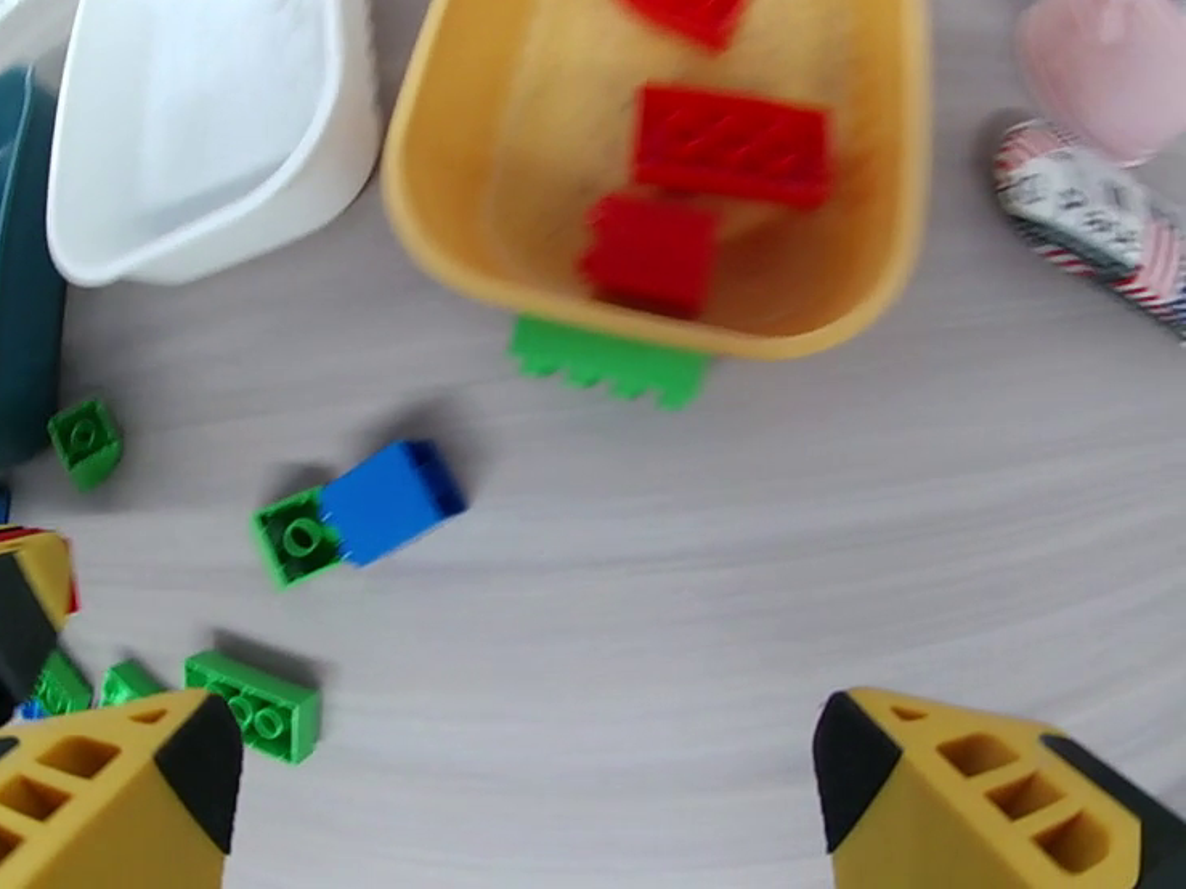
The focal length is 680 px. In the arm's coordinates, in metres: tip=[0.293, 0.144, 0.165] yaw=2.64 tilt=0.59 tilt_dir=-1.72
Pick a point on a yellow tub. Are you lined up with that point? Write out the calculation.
Yellow tub: pixel (432, 124)
Spot straight below the gripper: (643, 573)
Gap right in the image ≈ -0.060 m
Gap up in the image ≈ 0.151 m
Image right, in the arm's axes = (cos(yaw), sin(yaw)) = (cos(2.64), sin(2.64)) = (-0.877, 0.481)
Image up, in the arm's axes = (-sin(yaw), cos(yaw)) = (-0.481, -0.877)
Move = gap right × image right + gap up × image up = -0.060 × (-0.877, 0.481) + 0.151 × (-0.481, -0.877) = (-0.020, -0.161) m
Target = tip + move = (0.293, 0.144) + (-0.020, -0.161) = (0.273, -0.017) m
Distance to move = √((-0.020)² + (-0.161)²) = 0.162 m
Lined up (within 0.02 m)? 0.162 ≥ 0.02, so no
